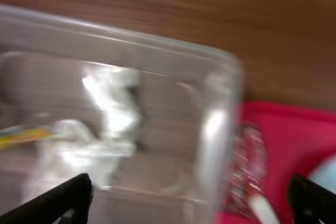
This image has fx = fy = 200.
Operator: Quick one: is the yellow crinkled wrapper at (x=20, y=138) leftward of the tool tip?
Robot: Yes.
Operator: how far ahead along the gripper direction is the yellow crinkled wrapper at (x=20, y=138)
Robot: Approx. 0.146 m.
